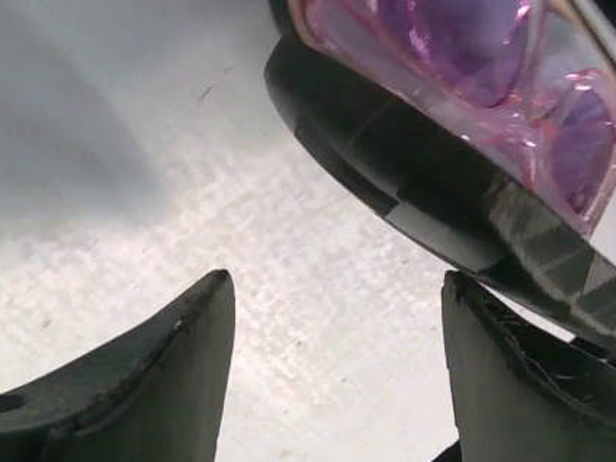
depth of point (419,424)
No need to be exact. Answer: approx. 0.28 meters
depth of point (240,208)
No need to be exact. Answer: approx. 0.17 meters
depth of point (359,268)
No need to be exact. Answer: approx. 0.21 meters
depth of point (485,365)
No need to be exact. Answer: approx. 0.10 meters
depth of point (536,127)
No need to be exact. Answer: approx. 0.16 meters
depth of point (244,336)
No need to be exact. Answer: approx. 0.20 meters
